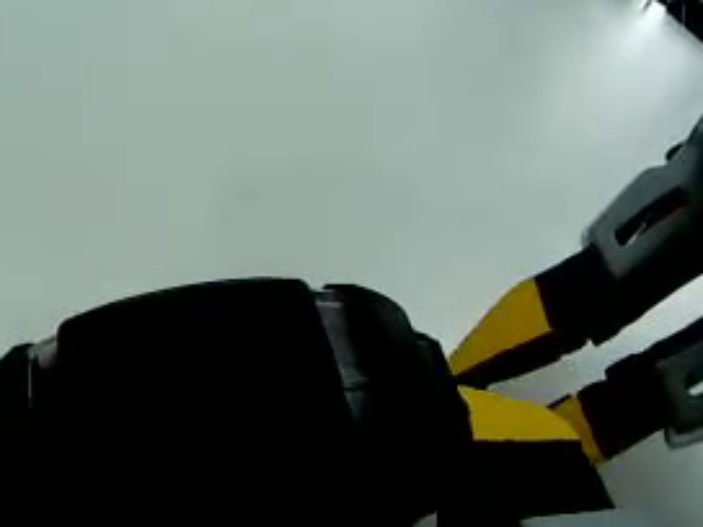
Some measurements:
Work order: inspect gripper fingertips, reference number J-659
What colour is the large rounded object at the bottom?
Black
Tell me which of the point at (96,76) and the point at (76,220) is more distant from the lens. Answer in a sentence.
The point at (96,76) is deeper.
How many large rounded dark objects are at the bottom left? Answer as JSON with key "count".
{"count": 1}
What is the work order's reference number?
The reference number is J-659.
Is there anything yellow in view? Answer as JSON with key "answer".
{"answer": "yes"}
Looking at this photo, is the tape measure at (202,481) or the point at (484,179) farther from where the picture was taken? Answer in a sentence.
The point at (484,179) is the farther one.
